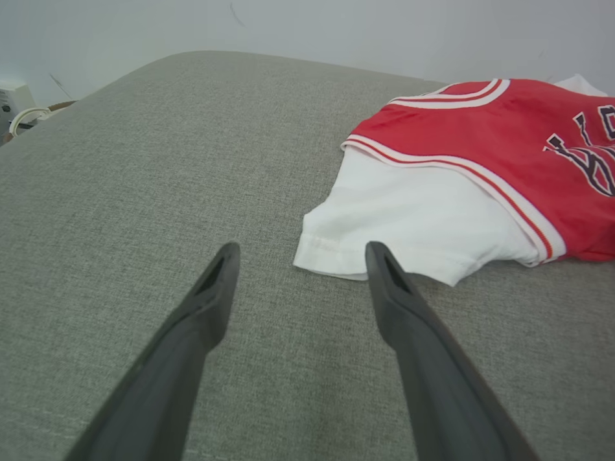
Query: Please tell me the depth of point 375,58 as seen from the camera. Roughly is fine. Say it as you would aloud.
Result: Fifty-seven centimetres.
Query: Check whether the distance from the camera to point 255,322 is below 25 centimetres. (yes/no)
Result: Yes.
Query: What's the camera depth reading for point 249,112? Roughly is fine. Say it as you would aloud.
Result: Twenty-seven centimetres.
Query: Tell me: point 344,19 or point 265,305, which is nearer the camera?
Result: Point 265,305.
